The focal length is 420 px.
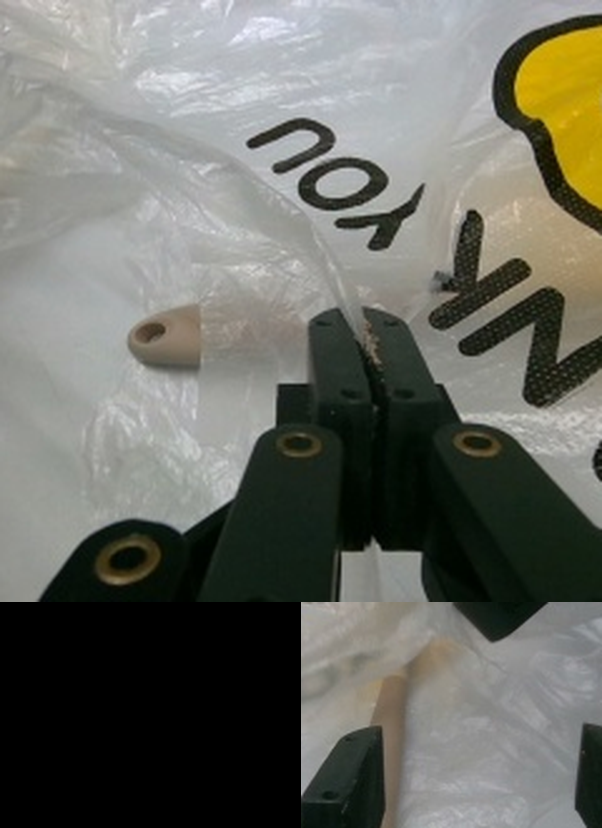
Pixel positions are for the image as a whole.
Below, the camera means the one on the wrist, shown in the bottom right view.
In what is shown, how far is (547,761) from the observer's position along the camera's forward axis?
0.742ft

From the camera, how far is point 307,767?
8.55 inches

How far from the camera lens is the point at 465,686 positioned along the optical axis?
0.264m

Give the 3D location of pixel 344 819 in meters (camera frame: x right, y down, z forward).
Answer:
(-0.019, 0.018, 0.072)

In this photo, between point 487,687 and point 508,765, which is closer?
point 508,765

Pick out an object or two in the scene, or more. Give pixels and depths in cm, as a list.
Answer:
- handle [392,728]: 23.3 cm

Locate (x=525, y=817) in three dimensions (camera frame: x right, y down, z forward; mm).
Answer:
(36, 50, 202)

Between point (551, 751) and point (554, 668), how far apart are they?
2.86 inches

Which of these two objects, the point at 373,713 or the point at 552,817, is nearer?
the point at 552,817

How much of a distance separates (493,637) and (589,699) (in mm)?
121

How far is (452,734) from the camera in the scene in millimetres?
237

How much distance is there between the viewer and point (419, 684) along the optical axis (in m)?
0.265

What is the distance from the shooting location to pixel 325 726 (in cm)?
23.7

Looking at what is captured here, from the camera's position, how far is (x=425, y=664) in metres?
0.277

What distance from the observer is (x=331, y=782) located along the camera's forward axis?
7.8 centimetres

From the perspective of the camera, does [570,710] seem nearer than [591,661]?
Yes

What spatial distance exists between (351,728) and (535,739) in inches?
4.10

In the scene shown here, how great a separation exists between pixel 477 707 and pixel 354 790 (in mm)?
178
